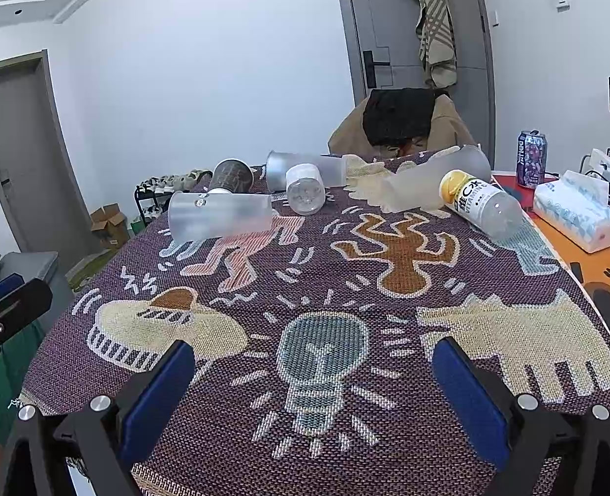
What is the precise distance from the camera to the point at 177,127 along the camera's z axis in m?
1.950

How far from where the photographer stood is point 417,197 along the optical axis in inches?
17.44

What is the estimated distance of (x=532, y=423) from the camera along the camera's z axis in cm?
5.1

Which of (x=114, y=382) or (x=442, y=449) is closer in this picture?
(x=442, y=449)

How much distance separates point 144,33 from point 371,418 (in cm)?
253.0

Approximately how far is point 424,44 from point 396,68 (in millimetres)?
239

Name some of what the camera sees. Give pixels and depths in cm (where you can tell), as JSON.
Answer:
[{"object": "frosted tall cup", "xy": [219, 215], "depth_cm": 44.5}, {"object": "soda can", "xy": [532, 160], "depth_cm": 44.8}, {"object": "dark metallic cup", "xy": [231, 175], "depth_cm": 54.8}, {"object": "yellow-capped plastic bottle", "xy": [480, 206], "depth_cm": 33.9}, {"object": "tissue pack", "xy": [576, 216]}, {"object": "small clear cup", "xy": [306, 194]}]

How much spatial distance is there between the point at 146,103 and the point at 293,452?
95.55 inches

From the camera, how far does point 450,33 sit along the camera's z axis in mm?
1222

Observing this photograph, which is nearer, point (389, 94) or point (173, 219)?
point (173, 219)

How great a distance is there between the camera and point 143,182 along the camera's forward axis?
6.695 ft

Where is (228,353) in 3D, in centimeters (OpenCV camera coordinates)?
(-7.2, 9.7, 26.3)

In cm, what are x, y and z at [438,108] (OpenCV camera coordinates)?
(45.3, -48.2, 88.8)

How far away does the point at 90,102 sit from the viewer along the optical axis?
6.266 feet

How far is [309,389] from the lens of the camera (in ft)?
0.719

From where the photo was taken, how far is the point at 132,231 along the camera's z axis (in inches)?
99.89

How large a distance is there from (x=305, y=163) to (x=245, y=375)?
0.404 m
